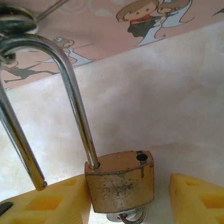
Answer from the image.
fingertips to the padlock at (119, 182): 1.8 cm
